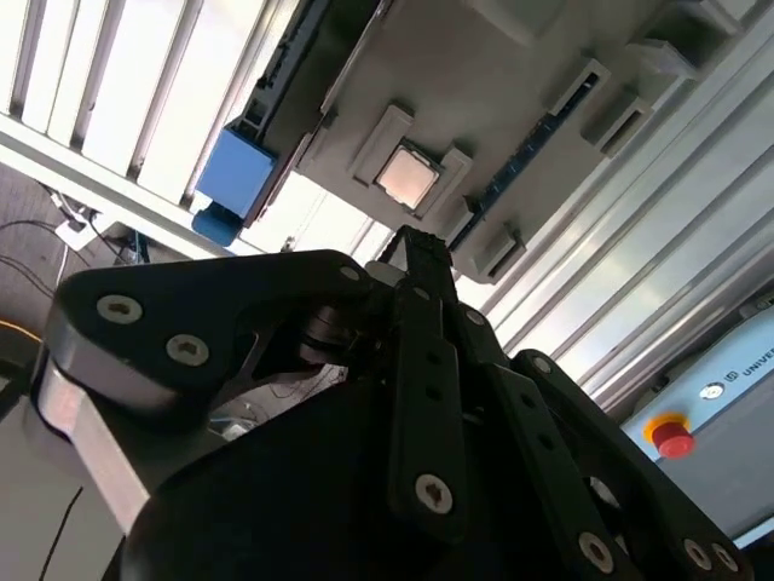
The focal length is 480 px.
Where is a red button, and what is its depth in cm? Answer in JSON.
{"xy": [673, 441], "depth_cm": 38.3}
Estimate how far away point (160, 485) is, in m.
0.064
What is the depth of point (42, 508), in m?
1.021
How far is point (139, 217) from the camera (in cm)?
35.4
